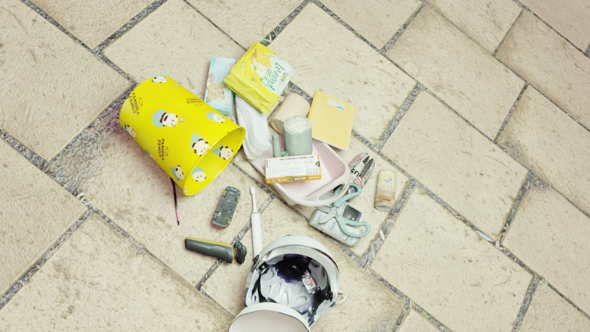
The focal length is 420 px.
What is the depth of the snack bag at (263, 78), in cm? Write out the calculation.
Edge pixels: (279, 56), (245, 100)
Real size ≈ 16.9 cm
Size in pixels = √((279 - 245)² + (100 - 56)²) = 56 px
Depth = focal length × real size / size in pixels = 420 × 16.9 / 56 = 126.7 cm
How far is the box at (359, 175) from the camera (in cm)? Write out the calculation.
Edge pixels: (367, 153), (348, 192)
Real size ≈ 13.2 cm
Size in pixels = √((367 - 348)² + (192 - 153)²) = 43 px
Depth = focal length × real size / size in pixels = 420 × 13.2 / 43 = 128.9 cm
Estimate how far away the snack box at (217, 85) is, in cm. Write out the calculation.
Edge pixels: (227, 57), (221, 114)
Real size ≈ 16.9 cm
Size in pixels = √((227 - 221)² + (114 - 57)²) = 57 px
Depth = focal length × real size / size in pixels = 420 × 16.9 / 57 = 124.5 cm
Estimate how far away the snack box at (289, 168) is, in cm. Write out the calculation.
Edge pixels: (265, 171), (320, 166)
Real size ≈ 15.4 cm
Size in pixels = √((320 - 265)² + (171 - 166)²) = 55 px
Depth = focal length × real size / size in pixels = 420 × 15.4 / 55 = 117.6 cm
